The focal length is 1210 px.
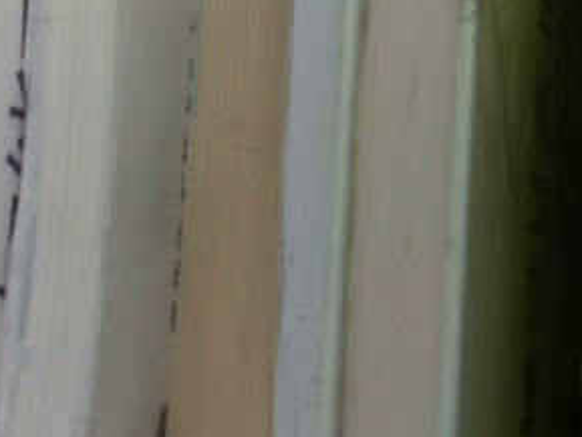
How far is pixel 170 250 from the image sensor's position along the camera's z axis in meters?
0.225

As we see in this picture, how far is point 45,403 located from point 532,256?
97 millimetres

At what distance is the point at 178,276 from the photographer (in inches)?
9.01

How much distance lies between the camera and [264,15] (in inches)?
9.01

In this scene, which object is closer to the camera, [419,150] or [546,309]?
[419,150]

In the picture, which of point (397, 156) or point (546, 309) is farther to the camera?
point (546, 309)

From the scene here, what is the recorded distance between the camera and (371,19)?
19.6 cm

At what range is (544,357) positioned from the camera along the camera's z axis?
0.253 meters

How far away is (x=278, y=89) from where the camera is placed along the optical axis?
8.91 inches

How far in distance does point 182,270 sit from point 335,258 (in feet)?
0.146

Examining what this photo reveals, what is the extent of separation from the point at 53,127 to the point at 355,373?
6.5 centimetres

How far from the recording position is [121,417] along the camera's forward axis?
0.209 m

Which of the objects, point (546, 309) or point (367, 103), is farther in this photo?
point (546, 309)

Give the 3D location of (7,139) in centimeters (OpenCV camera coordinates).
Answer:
(-4.7, -1.3, 20.7)

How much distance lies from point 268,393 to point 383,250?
0.140ft

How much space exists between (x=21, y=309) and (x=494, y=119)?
0.277 ft

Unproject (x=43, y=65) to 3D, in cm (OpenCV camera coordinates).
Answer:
(-4.1, -2.6, 20.7)

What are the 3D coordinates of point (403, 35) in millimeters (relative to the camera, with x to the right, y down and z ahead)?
(18, -30, 195)

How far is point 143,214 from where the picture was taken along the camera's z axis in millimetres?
215

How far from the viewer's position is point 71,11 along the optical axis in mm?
207

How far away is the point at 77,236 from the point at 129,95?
0.085 feet
